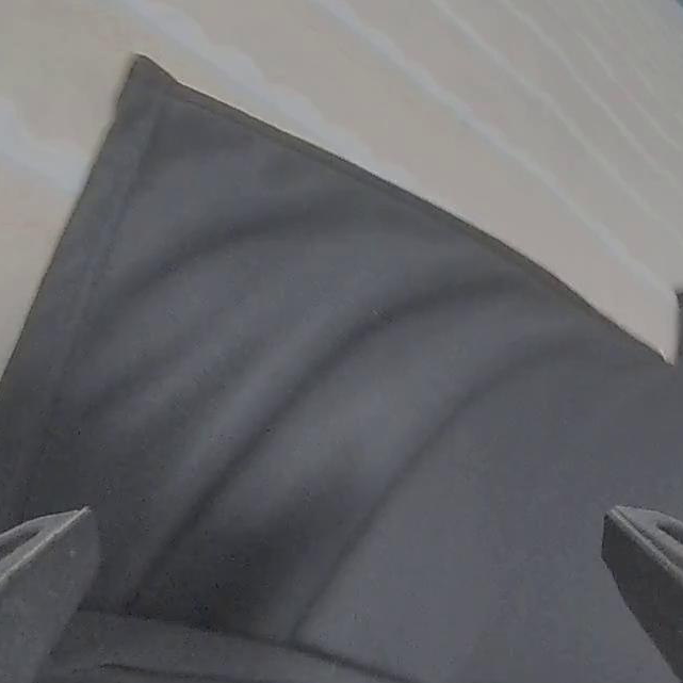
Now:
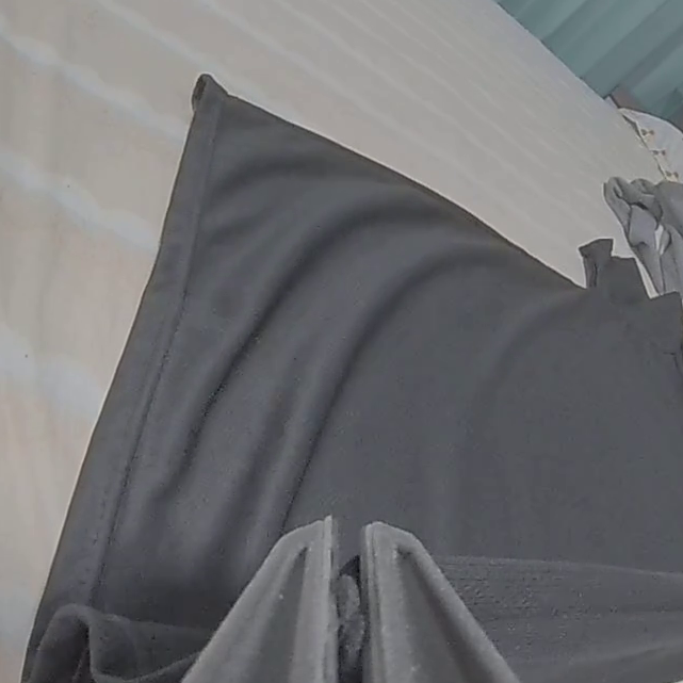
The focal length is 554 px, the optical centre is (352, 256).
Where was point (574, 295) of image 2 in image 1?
[657, 375]
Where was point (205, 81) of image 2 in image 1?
[138, 67]
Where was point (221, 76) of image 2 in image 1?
[178, 48]
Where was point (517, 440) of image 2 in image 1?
[527, 646]
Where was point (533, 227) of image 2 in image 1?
[626, 270]
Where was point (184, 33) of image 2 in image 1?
out of view
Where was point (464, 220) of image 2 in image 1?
[537, 286]
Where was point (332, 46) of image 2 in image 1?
out of view
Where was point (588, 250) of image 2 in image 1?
out of view
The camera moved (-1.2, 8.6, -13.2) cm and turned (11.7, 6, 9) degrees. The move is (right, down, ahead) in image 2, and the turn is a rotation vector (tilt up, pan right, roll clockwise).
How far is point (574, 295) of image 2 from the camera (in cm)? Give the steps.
Same point in image 1: (657, 375)
Lens distortion: too large to triangulate
Estimated depth ~ 47.1 cm
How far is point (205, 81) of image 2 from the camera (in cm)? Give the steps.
Same point in image 1: (138, 67)
Lens distortion: too large to triangulate
Estimated depth ~ 30.8 cm
